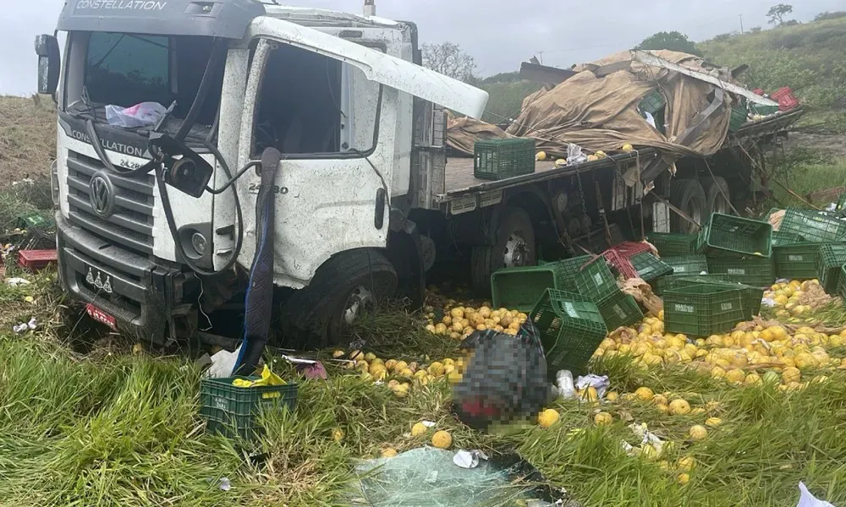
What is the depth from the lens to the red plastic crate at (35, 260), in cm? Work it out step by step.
Edge pixels: (18, 260), (57, 259)
Physical size across the view ≈ 36.7 cm
Size in pixels = sqrt((57 - 18)^2 + (260 - 259)^2) = 39 px
Focal length ≈ 760 px
Depth = focal length * physical size / size in pixels = 760 * 36.7 / 39 = 715.2 cm
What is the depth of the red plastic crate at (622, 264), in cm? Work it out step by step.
Edge pixels: (608, 248), (636, 278)
Physical size across the view ≈ 38.5 cm
Size in pixels = sqrt((636 - 608)^2 + (278 - 248)^2) = 41 px
Depth = focal length * physical size / size in pixels = 760 * 38.5 / 41 = 713.7 cm
